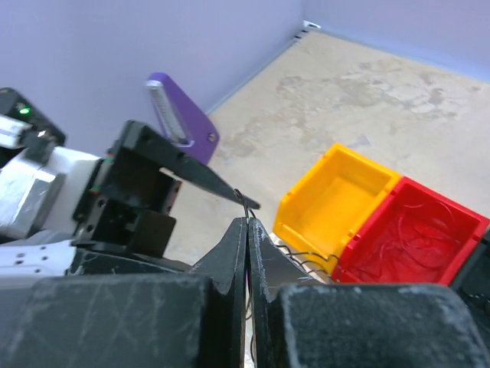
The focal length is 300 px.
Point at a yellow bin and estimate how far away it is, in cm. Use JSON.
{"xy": [322, 212], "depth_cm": 52.9}
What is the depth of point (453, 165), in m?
0.51
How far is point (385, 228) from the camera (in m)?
0.47
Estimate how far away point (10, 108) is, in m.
0.21
